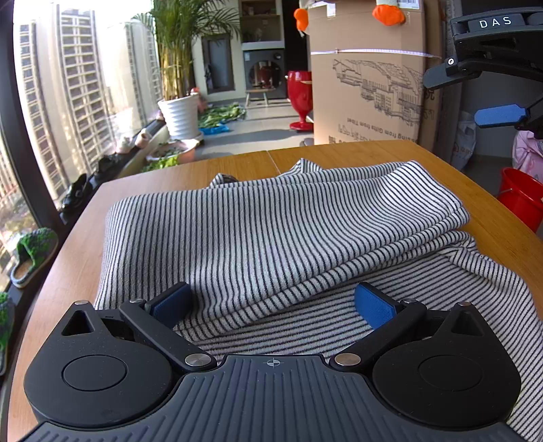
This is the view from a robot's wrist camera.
* **depth of the spot at (386, 148):** 0.37 meters.
* **the spot at (316, 102) camera distance:** 0.93 meters.
* **the spot at (408, 276) depth value:** 0.15 meters.
* **line length the spot at (408, 276) to the spot at (316, 102):** 0.94 meters.
